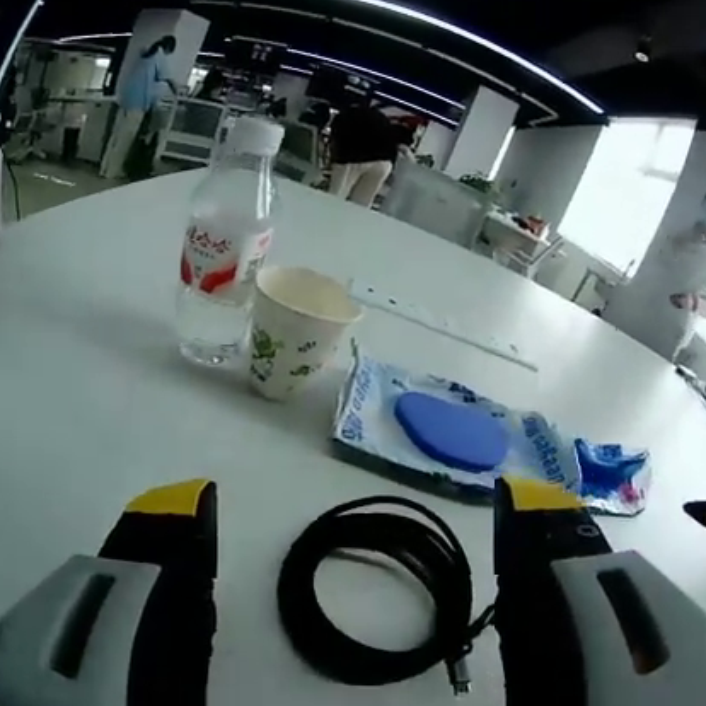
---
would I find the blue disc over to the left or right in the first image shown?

right

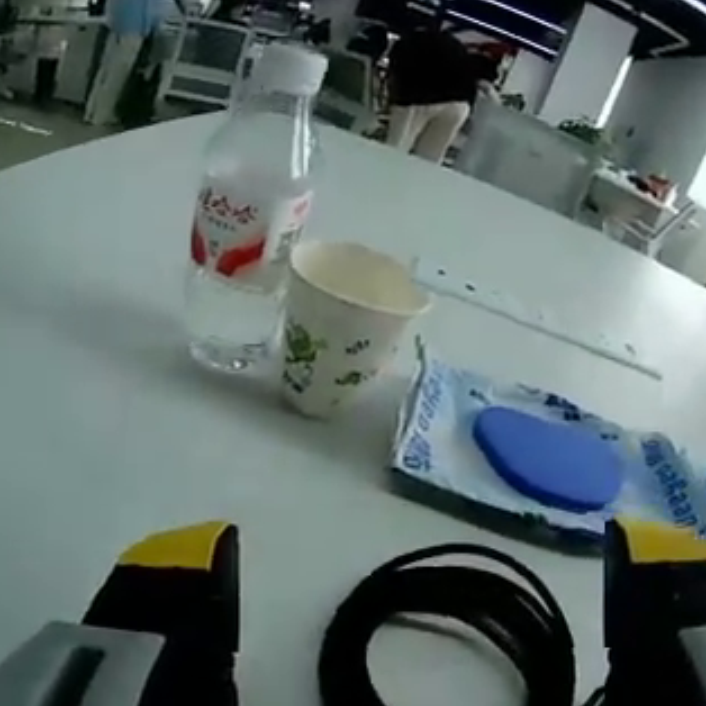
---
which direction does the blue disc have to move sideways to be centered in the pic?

left

